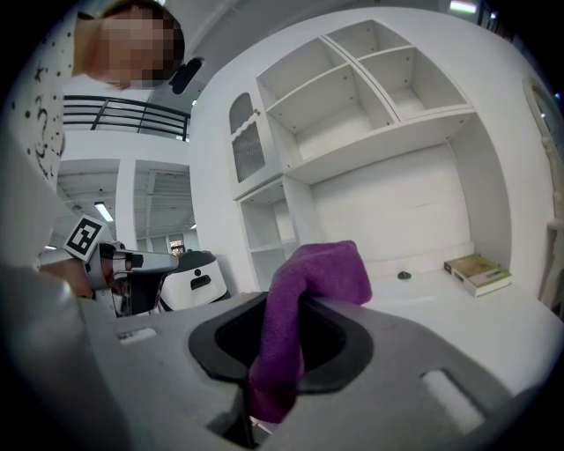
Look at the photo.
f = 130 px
### Out of the cloth @ (308, 291) and the point at (286, 150), which is closer in? Answer in a sentence.
Depth-wise, of the cloth @ (308, 291) and the point at (286, 150), the nearer is the cloth @ (308, 291).

### depth of the point at (349, 112)
Answer in a sentence.
By my estimate, the point at (349, 112) is 483 mm from the camera.

### I need the actual distance from the point at (366, 136) to the cloth @ (308, 291), not the on-screen one. Answer in a sentence.
The estimated distance from the cloth @ (308, 291) to the point at (366, 136) is 411 mm.

### Let me know the depth of the point at (399, 224). Answer in a sentence.
Along the camera's viewing axis, the point at (399, 224) is 452 mm out.

### Work out how far the point at (297, 110) is from the point at (286, 150). Answer in a sentence.
The vector from the point at (297, 110) to the point at (286, 150) has a length of 206 mm.

### Which is closest to the camera between the point at (297, 110) and the point at (242, 248)? Answer in a sentence.
Of the point at (297, 110) and the point at (242, 248), the one in front from the camera's view is the point at (297, 110).

### From this vantage point, how far off is the point at (366, 136)? Answer in a sentence.
The z-distance from the camera to the point at (366, 136) is 292 mm.

